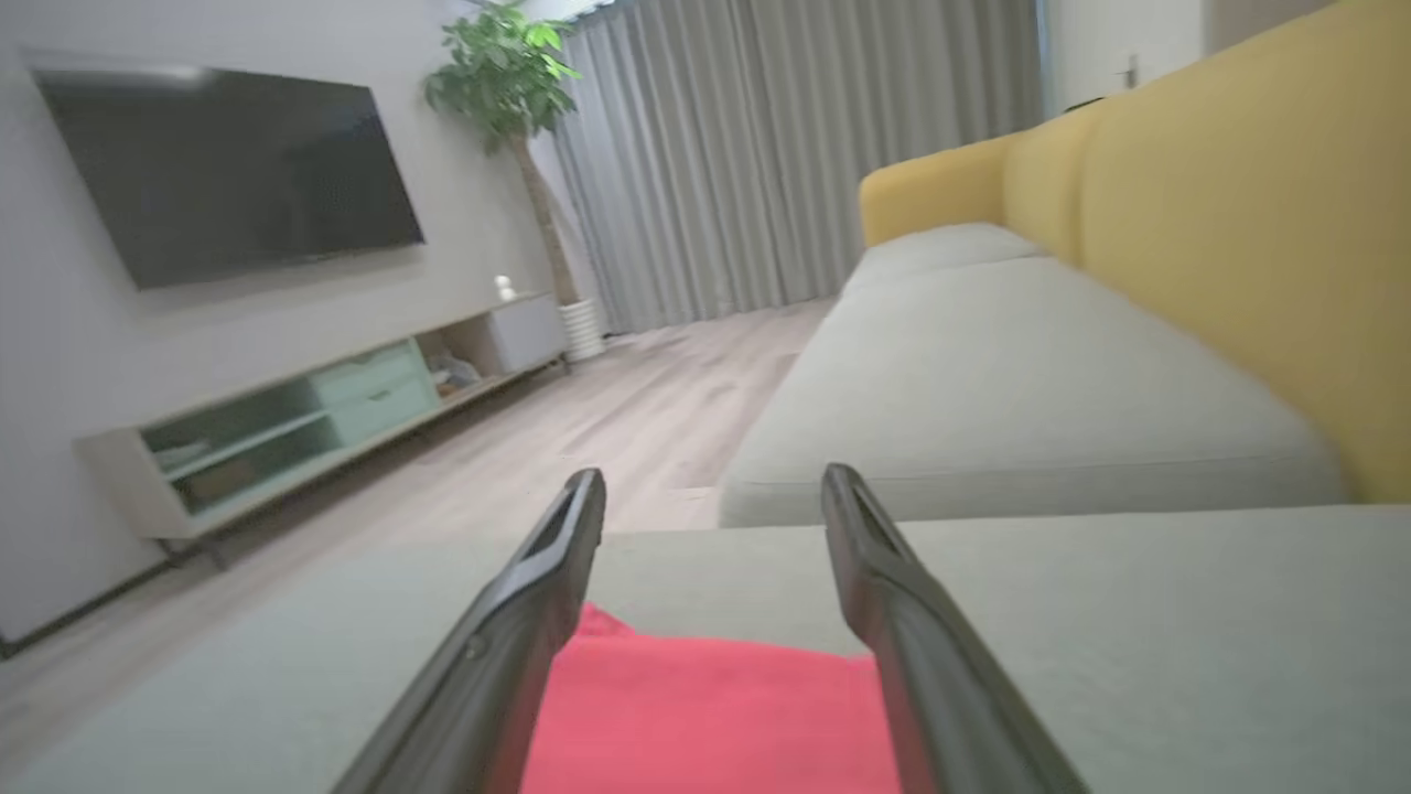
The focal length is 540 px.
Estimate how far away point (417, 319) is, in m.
2.530
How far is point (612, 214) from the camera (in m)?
3.639
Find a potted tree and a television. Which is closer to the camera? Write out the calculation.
Potted tree: pixel (502, 76), depth ≈ 269.2 cm
Television: pixel (233, 167), depth ≈ 182.5 cm
Comparison: 182.5 < 269.2
Closer to the camera: television
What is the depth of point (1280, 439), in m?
0.417
